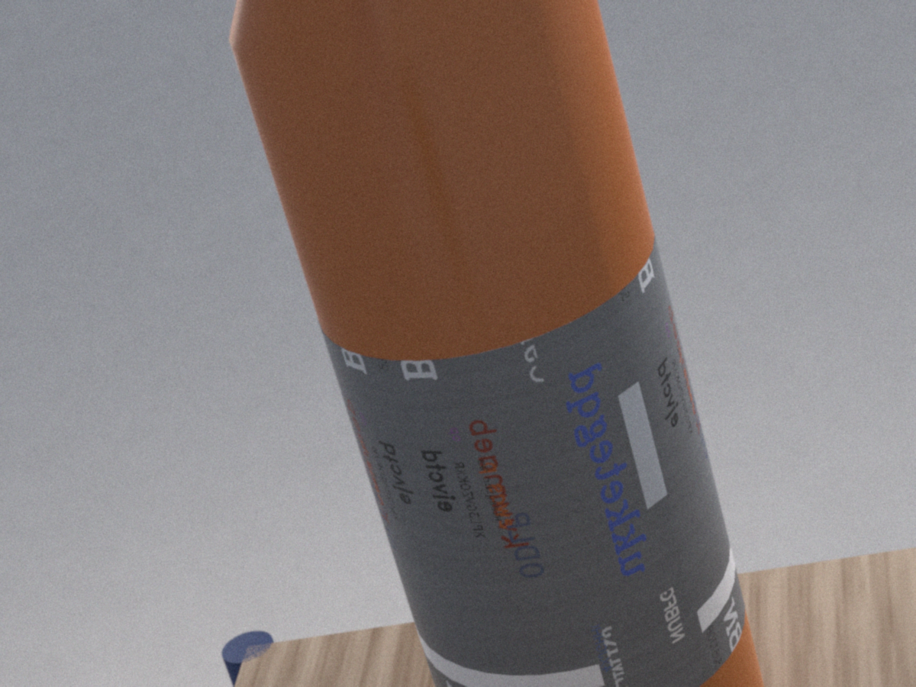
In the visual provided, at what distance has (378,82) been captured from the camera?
0.545 meters

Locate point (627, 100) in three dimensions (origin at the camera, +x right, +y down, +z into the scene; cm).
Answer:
(13.7, -19.7, 196.7)

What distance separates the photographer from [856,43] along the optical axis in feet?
6.393

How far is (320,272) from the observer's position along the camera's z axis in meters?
0.587

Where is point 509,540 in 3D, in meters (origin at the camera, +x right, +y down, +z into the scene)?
(0.013, 0.049, 0.601)

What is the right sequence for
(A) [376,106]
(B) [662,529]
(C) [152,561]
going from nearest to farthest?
(A) [376,106]
(B) [662,529]
(C) [152,561]

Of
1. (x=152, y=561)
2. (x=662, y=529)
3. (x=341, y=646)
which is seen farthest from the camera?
(x=152, y=561)

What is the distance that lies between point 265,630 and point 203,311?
0.460m

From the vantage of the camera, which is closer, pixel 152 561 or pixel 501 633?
pixel 501 633

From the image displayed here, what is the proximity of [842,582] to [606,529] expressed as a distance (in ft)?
0.493

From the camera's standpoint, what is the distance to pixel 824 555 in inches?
52.23

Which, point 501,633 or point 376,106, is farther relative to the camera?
point 501,633

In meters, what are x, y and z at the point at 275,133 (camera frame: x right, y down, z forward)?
(-0.043, -0.050, 0.571)

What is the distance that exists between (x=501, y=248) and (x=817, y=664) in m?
0.197

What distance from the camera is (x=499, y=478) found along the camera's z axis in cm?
59.3

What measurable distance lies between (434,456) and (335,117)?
9.2 cm

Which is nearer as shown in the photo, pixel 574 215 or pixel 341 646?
pixel 574 215

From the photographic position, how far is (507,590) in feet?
1.998

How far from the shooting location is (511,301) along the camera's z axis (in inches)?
22.48

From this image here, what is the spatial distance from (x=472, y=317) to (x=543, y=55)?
0.065 metres

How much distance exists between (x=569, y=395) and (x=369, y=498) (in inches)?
36.64

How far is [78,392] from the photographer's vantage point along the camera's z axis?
5.736ft

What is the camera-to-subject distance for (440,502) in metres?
0.602
